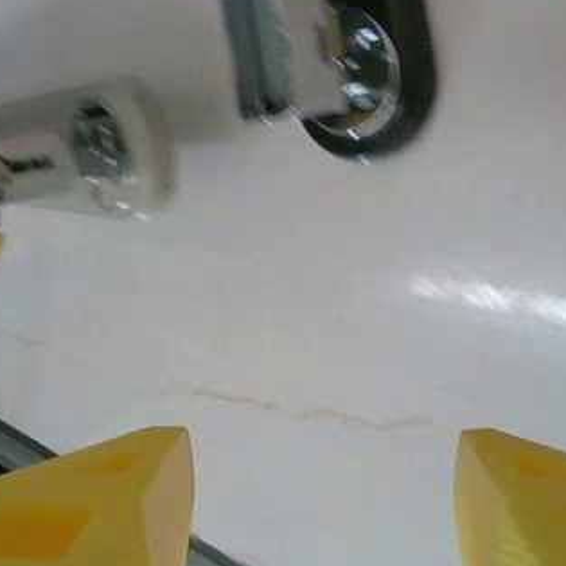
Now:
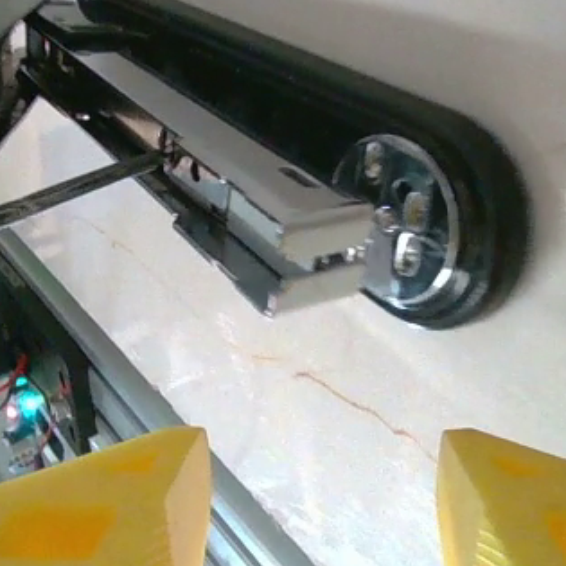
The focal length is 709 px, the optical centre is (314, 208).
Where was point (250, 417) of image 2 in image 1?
hidden
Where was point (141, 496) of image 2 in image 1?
on the gripper
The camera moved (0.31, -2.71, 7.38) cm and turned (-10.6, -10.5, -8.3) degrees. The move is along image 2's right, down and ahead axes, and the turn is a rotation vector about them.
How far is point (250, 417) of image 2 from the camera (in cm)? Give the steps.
Same point in image 1: hidden, so can't triangulate
Depth by eye ≈ 20.8 cm
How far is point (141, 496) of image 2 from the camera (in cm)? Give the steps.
Same point in image 1: it moves with the camera, so can't triangulate
Depth by eye ≈ 7.1 cm
